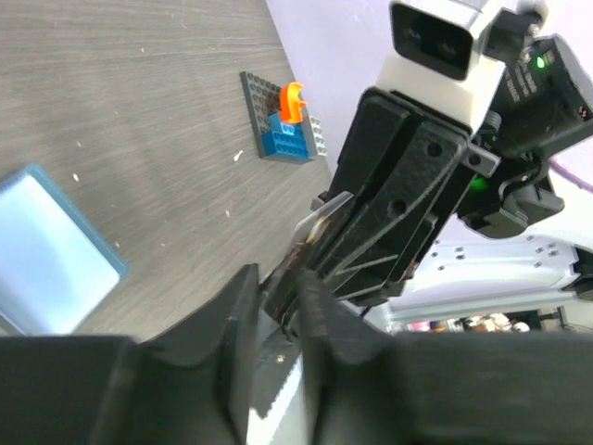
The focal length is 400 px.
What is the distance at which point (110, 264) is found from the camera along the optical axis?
29.5cm

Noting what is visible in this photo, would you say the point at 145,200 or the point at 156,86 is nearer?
the point at 145,200

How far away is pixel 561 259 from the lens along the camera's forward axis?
1.506 feet

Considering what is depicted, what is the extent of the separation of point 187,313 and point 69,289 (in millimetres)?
216

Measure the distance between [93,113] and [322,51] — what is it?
51.3 cm

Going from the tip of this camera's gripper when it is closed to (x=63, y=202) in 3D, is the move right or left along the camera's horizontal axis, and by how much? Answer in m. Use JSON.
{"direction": "left", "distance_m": 0.158}

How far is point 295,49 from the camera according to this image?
0.755m

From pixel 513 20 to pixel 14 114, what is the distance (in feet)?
1.022

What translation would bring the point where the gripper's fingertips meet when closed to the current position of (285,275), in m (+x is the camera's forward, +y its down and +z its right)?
(0.053, 0.008, 0.003)

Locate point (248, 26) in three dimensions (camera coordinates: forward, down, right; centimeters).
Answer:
(62.6, -30.8, -7.6)

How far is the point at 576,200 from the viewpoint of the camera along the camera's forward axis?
0.346 m

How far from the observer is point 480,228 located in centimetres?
31.6

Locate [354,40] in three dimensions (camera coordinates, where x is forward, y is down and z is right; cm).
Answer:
(71.4, -32.4, 10.2)

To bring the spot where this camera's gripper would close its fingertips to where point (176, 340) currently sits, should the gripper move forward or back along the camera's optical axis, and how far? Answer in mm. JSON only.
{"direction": "back", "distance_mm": 71}

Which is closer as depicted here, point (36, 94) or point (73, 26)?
point (36, 94)

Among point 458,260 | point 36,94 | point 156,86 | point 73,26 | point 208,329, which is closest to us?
point 208,329

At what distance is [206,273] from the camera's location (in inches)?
16.29

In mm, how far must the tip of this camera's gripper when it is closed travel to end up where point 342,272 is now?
74

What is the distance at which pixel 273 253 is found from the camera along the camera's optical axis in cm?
53.8

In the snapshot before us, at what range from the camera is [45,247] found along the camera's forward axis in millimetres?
258

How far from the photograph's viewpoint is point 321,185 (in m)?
0.733

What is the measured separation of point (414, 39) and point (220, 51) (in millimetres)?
406

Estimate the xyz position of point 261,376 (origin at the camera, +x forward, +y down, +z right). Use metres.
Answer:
(0.447, 0.173, -0.039)

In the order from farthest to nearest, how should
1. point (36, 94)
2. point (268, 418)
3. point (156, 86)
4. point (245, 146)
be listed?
point (245, 146)
point (268, 418)
point (156, 86)
point (36, 94)

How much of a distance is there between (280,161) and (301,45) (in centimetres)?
27.9

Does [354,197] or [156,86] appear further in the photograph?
[156,86]

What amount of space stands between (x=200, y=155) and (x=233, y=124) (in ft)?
0.304
